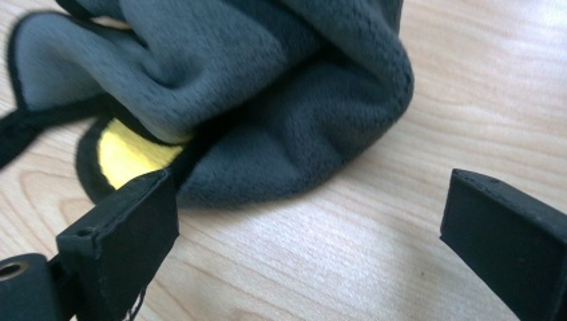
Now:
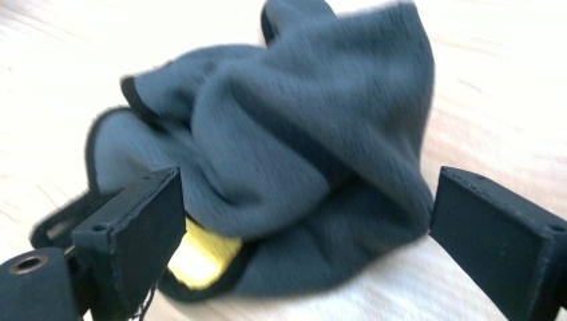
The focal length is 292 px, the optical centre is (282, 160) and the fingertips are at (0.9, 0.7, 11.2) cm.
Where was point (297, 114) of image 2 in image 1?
out of view
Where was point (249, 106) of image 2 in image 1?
out of view
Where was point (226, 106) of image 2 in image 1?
out of view
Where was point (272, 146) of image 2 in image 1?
[214, 4]
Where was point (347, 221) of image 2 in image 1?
[312, 109]
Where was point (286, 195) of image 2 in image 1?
[233, 62]
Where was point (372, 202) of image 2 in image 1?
[341, 80]
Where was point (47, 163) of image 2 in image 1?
out of view
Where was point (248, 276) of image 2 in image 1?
[196, 176]
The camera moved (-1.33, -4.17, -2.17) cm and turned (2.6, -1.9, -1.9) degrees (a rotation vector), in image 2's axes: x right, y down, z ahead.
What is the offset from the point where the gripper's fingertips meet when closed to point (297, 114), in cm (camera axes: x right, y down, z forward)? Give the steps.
Same point in image 1: out of view, so can't triangulate
Depth ≈ 9.8 cm
Right of the camera = (x − centre x) × depth / focal length = (297 − 282) × 9.8 / 292 = 0.5 cm
Down from the camera = (y − centre y) × depth / focal length = (114 − 160) × 9.8 / 292 = -1.5 cm
From the fingertips = (right, down, depth) − fingertips = (0.5, -1.5, 9.8) − (0.9, 0.7, 11.2) = (-0.4, -2.2, -1.4) cm
Between the fingers? no
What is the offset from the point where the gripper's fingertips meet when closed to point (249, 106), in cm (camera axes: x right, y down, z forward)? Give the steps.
Same point in image 1: out of view, so can't triangulate
Depth ≈ 11.2 cm
Right of the camera = (x − centre x) × depth / focal length = (249 − 282) × 11.2 / 292 = -1.3 cm
Down from the camera = (y − centre y) × depth / focal length = (106 − 160) × 11.2 / 292 = -2.1 cm
From the fingertips = (right, down, depth) − fingertips = (-1.3, -2.1, 11.2) − (0.9, 0.7, 11.2) = (-2.2, -2.8, 0.0) cm
Between the fingers? no
